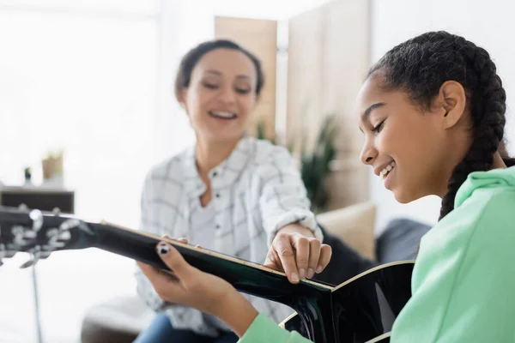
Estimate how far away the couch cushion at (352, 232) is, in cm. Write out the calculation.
Edge pixels: (316, 218), (375, 218)
Actual size ~ 26.4 cm
Size in the image = 375 - 316 = 59 px
Focal length ~ 580 px
Distance = focal length * actual size / size in the image = 580 * 26.4 / 59 = 259.5 cm
